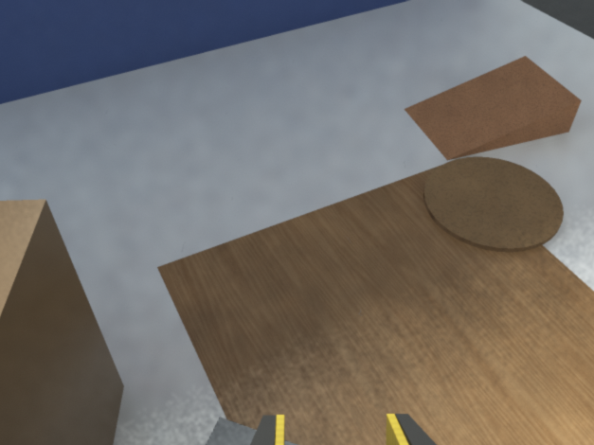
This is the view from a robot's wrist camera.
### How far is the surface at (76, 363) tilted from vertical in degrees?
0 deg

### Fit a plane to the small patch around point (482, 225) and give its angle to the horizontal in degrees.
0 deg

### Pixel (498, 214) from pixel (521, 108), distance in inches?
4.9 inches

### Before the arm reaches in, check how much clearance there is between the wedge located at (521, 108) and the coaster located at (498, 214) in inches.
0.2 inches

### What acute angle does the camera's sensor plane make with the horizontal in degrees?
46 deg

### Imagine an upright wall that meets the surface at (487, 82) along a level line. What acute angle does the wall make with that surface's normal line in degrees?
15 deg

